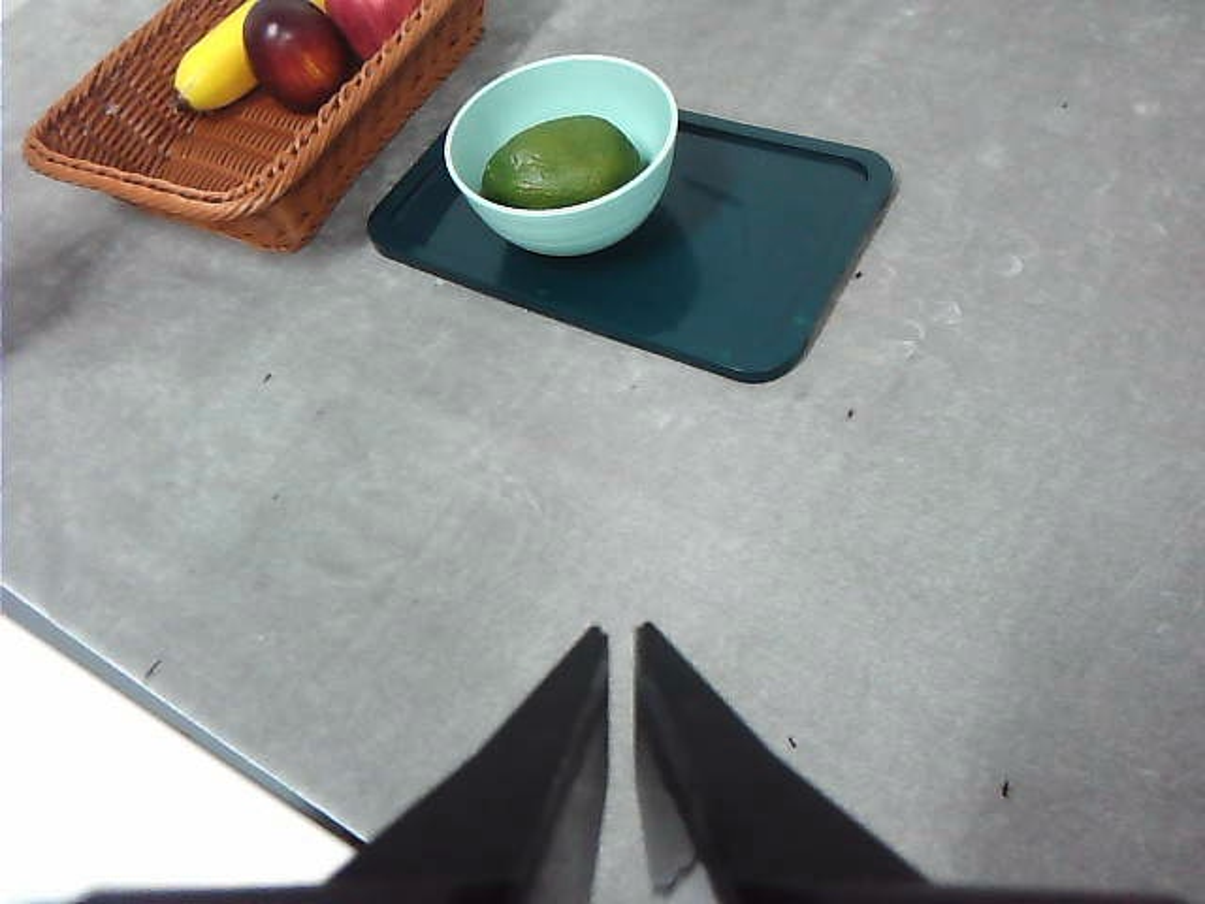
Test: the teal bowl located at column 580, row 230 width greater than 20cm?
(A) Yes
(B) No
B
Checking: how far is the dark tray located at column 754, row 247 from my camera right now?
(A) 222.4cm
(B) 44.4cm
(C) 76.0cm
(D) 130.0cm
B
